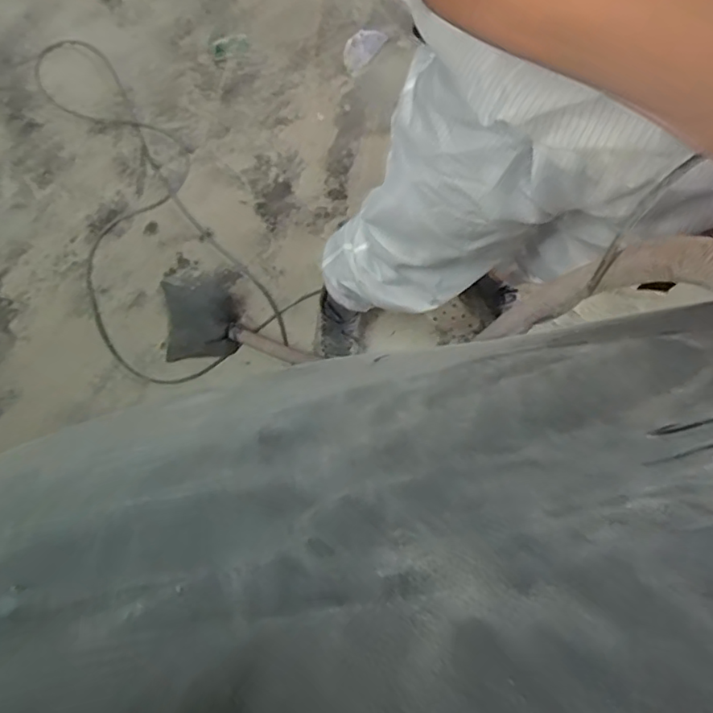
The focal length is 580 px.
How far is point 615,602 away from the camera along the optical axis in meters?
0.22

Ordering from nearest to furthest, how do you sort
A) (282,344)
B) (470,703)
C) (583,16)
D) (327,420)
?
(470,703)
(583,16)
(327,420)
(282,344)

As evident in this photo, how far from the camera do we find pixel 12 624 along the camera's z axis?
0.26m

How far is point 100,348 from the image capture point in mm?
1320

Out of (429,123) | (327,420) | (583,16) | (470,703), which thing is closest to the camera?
(470,703)

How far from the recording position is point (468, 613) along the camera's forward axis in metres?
0.23

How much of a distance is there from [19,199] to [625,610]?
155.9 cm

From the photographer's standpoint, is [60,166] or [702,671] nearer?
[702,671]

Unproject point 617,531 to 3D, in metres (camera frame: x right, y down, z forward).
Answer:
(0.111, 0.074, 0.244)

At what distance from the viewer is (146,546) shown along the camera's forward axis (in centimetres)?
28.4

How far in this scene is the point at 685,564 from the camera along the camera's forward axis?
232 millimetres

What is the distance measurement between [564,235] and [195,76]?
1.16 meters

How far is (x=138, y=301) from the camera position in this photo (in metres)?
1.34

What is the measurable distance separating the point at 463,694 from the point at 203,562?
0.13 meters

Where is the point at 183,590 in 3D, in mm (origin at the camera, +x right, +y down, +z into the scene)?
(-79, 107, 260)

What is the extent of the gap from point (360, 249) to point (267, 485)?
0.62 m

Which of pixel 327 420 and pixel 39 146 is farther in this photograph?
pixel 39 146

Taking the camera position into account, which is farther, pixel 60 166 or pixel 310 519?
pixel 60 166

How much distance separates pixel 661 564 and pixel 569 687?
2.73 inches

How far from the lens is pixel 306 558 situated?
260 mm

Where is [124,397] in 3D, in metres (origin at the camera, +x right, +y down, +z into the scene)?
(-0.522, 0.093, 1.288)

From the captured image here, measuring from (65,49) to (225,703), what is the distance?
172.2 cm

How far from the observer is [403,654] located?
0.22 meters
